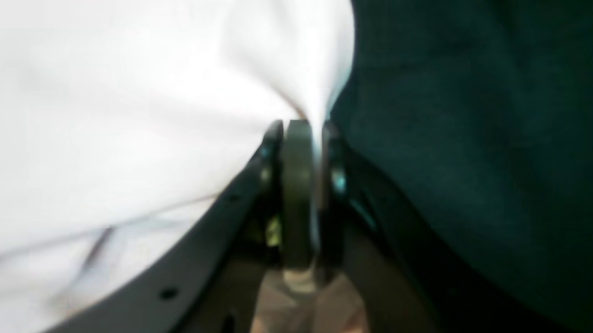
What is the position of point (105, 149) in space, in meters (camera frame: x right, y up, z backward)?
(-0.074, 0.007, -0.138)

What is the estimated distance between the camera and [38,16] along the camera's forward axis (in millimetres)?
143

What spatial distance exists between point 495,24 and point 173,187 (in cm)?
14.9

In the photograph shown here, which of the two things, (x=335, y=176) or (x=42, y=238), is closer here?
(x=335, y=176)

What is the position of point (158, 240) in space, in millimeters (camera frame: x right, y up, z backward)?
(-54, -29, -136)

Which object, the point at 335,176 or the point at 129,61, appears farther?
the point at 129,61

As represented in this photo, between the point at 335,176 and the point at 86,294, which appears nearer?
the point at 335,176

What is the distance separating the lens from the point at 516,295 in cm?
14.2

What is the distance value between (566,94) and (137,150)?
17.9cm

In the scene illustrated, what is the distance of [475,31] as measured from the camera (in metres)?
0.145

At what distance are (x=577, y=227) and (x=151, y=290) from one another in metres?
0.166

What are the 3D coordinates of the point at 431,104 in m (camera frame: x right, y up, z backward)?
(0.058, 0.027, -0.146)

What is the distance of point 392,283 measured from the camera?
66 millimetres

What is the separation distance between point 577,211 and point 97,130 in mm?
201

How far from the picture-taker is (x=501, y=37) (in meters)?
0.144

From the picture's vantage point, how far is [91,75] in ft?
0.455

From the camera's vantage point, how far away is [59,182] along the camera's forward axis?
0.138 m

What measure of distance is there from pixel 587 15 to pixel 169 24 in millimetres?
175

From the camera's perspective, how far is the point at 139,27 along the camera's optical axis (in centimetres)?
14.2

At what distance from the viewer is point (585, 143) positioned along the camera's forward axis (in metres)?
0.141

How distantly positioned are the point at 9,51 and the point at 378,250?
16.4cm
